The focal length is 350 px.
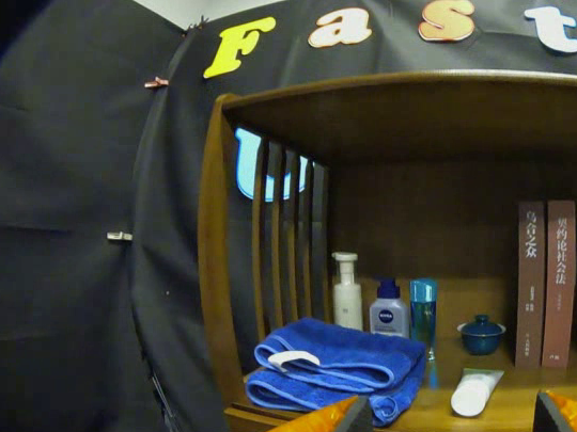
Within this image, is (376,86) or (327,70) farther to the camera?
(327,70)

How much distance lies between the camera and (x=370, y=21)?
1181 mm

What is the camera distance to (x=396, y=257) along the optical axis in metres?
0.62

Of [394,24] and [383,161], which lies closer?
[383,161]

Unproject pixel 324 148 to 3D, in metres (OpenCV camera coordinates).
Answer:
(0.051, -0.122, 0.557)

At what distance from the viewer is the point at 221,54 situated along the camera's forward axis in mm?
1436

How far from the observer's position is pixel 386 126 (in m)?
0.43

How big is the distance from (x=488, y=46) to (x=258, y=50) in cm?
91.2

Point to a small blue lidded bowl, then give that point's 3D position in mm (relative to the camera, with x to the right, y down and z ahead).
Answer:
(482, 335), at (267, 198, 414)

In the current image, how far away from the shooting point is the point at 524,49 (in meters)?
0.91

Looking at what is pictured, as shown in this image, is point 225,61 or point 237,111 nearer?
point 237,111

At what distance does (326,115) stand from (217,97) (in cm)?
111.7

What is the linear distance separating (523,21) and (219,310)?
4.689 ft

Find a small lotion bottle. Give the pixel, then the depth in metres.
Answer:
(389, 308), 0.506 metres

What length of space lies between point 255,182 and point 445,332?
44.4cm

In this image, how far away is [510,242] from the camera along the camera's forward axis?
1.701 ft

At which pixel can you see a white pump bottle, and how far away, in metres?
(346, 290), 0.521 metres

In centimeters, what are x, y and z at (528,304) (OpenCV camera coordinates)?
(30.6, 13.2, 36.2)

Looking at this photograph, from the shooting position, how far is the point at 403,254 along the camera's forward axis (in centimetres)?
61.2

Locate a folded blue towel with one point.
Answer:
(338, 369)

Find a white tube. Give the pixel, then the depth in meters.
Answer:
(473, 392), 0.265 meters

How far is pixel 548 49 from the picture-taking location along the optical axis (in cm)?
86.4
